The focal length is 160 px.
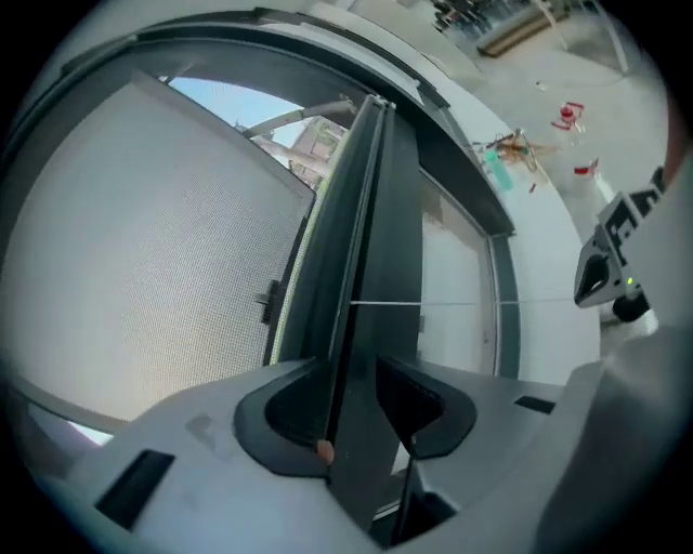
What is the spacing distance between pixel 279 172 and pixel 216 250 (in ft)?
1.01

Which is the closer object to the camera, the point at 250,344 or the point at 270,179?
the point at 250,344

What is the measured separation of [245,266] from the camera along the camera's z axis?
37.9cm

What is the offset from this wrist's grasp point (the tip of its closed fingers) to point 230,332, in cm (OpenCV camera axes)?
(-29.6, 8.4, 22.2)

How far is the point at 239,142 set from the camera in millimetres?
338

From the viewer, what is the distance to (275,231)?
0.45m

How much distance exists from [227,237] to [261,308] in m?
0.20

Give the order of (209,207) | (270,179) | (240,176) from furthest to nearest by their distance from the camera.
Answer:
(270,179) > (240,176) > (209,207)

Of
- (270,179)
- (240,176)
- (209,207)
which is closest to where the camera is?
(209,207)

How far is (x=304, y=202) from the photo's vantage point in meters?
0.51

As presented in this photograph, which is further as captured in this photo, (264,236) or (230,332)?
(264,236)

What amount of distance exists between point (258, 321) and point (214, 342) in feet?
0.39

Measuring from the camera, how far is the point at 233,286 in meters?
0.35

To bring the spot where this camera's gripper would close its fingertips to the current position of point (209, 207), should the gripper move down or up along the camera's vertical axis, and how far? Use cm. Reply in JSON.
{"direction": "up", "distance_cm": 22.4}

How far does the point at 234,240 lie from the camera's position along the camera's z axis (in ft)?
1.19

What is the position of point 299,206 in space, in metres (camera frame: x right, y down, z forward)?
(-0.169, -0.235, 0.512)

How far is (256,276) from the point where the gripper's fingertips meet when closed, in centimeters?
39.0

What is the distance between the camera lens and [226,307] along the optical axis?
0.34 meters

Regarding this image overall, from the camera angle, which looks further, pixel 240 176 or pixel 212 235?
pixel 240 176

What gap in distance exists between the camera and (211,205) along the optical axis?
1.042ft

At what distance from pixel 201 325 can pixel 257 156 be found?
48.4cm

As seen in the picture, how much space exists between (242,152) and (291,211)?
245 mm

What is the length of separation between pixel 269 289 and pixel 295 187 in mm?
345

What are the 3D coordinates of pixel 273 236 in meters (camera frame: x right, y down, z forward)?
(-0.222, -0.116, 0.444)

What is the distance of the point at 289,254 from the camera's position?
45.4cm

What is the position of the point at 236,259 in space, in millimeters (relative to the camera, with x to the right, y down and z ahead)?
(-285, -43, 364)
